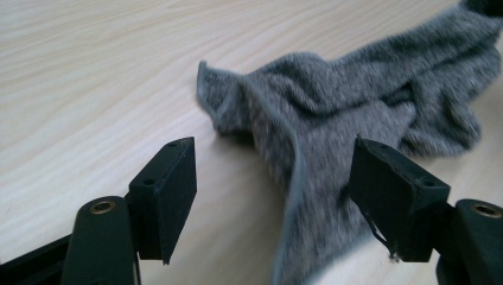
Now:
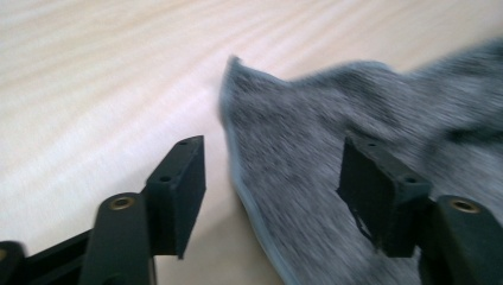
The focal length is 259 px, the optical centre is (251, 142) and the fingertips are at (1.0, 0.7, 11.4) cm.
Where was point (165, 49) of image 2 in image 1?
[136, 58]
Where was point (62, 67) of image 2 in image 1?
[48, 71]
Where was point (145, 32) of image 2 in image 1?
[119, 46]
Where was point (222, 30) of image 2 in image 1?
[184, 44]
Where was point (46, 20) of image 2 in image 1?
[36, 36]
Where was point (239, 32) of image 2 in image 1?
[197, 45]
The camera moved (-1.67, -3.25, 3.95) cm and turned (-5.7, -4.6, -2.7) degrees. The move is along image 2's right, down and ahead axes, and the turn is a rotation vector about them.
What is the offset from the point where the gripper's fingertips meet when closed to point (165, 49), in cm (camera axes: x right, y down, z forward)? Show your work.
Same point in image 1: (136, 58)
Lens distortion: small
Corrected for the turn = (136, 58) rotated by (5.7, 4.6, 2.7) degrees = (161, 27)
Shift in y = 27 - 49 = -22 px
Pixels from centre = 27 - 142 = -115 px
Depth = (focal length · move down - pixels from centre · move ahead) / shift = (259 · (-3.25) - (-115) · 3.95) / (-22) = (-841.75 - (-454.25)) / (-22) = -387.5 / (-22) = 17.6 cm
Right of the camera = (x - centre x) · depth / focal length = (165 - 251) · 17.6 / 259 = -5.8 cm
Down from the camera = (y - centre y) · depth / focal length = (49 - 142) · 17.6 / 259 = -6.3 cm
From the fingertips = (right, down, depth) - fingertips = (-5.8, -6.3, 17.6) - (1.0, 0.7, 11.4) = (-6.8, -7.0, 6.2) cm
Between the fingers? no
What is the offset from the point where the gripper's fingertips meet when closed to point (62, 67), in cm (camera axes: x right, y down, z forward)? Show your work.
Same point in image 1: (48, 71)
Lens distortion: small
Corrected for the turn = (48, 71) rotated by (5.7, 4.6, 2.7) degrees = (78, 38)
Shift in y = 38 - 67 = -29 px
Pixels from centre = 38 - 142 = -104 px
Depth = (focal length · move down - pixels from centre · move ahead) / shift = (259 · (-3.25) - (-104) · 3.95) / (-29) = (-841.75 - (-410.8)) / (-29) = -430.95 / (-29) = 14.9 cm
Right of the camera ≈ -11.1 cm
Down from the camera ≈ -4.4 cm
From the fingertips = (right, down, depth) - fingertips = (-11.1, -4.4, 14.9) - (1.0, 0.7, 11.4) = (-12.1, -5.1, 3.5) cm
Between the fingers? no
